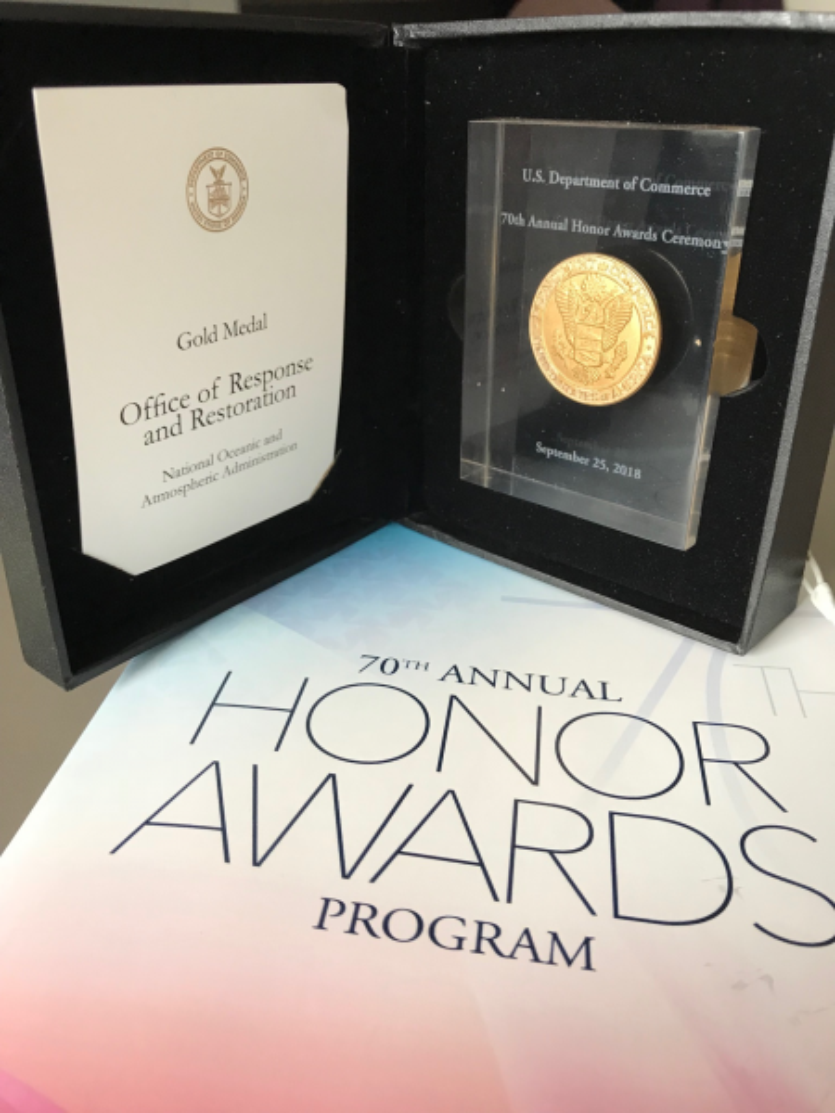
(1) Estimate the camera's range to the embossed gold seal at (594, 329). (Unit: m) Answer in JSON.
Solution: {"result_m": 0.386}
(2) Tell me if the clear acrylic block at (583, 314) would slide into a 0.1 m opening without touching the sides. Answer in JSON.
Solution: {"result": true}
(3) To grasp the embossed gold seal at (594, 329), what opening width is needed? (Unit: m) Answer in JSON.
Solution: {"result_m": 0.042}
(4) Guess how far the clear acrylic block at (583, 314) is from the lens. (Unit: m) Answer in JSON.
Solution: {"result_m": 0.386}
